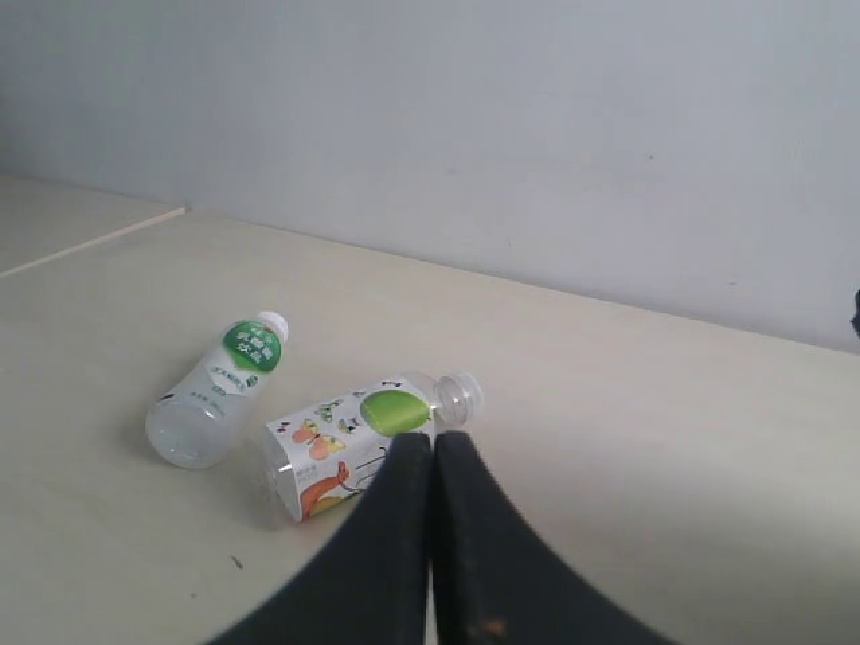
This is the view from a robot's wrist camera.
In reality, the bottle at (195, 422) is 5.7 cm wide.
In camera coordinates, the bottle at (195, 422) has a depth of 49.8 cm.
